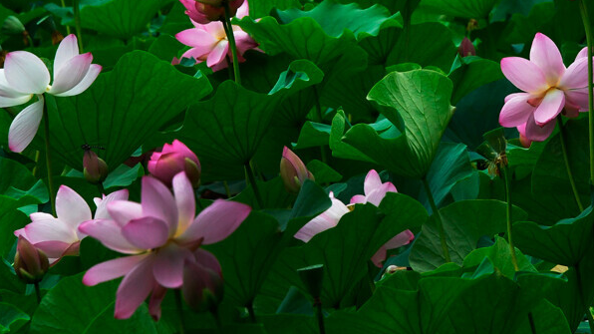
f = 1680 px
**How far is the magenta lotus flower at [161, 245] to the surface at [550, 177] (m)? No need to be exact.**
0.7

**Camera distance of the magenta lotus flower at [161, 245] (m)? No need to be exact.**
1.8

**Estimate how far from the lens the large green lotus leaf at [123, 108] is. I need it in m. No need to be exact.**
2.3

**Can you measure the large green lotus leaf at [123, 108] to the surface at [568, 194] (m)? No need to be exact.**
0.6

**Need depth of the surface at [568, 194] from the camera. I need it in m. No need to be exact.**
2.3

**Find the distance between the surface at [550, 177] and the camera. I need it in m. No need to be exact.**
2.3

